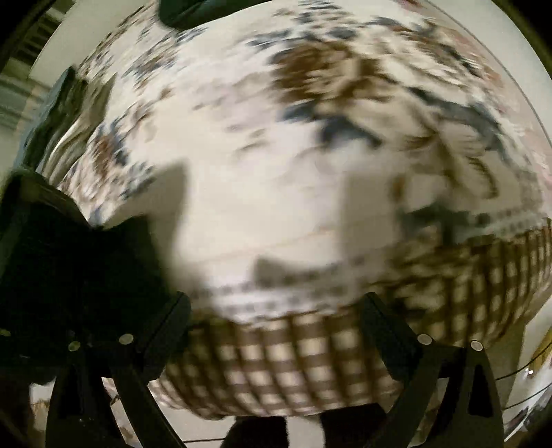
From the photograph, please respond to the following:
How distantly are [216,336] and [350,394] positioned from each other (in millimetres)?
152

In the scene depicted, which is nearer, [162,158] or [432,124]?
[432,124]

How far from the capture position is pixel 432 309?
0.147 metres

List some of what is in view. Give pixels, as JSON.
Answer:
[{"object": "dark mass", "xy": [69, 276]}]

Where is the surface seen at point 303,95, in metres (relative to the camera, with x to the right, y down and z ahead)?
(0.032, -0.151, 0.195)

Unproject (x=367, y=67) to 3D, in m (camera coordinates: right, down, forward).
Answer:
(0.114, -0.202, 0.179)

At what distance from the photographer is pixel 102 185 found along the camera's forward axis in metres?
0.271

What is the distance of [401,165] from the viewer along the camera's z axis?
168 millimetres

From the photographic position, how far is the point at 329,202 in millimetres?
183

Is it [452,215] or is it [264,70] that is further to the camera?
[264,70]

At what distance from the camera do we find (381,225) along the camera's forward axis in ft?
0.558

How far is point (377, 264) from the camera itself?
0.169m

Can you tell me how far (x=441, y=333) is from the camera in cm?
14.0

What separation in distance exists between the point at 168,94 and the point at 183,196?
19.0 centimetres

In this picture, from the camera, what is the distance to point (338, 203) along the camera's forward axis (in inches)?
7.10

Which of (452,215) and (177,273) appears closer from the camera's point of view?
(452,215)

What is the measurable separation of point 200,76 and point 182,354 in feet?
1.228

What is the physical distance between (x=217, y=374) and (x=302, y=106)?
30.4 cm
